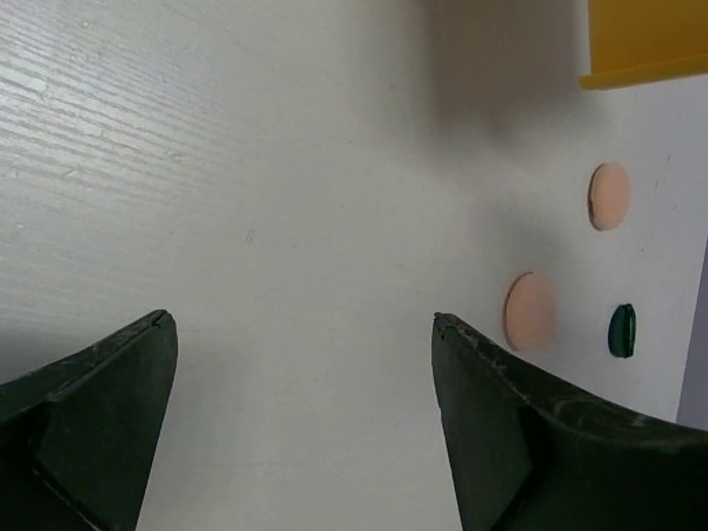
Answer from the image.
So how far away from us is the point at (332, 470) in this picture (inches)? 11.8 inches
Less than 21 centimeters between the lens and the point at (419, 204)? no
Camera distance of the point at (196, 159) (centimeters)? 22.7 centimeters
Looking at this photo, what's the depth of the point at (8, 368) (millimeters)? 186 millimeters
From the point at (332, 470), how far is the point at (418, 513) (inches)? 3.6 inches
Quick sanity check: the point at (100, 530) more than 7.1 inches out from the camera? no
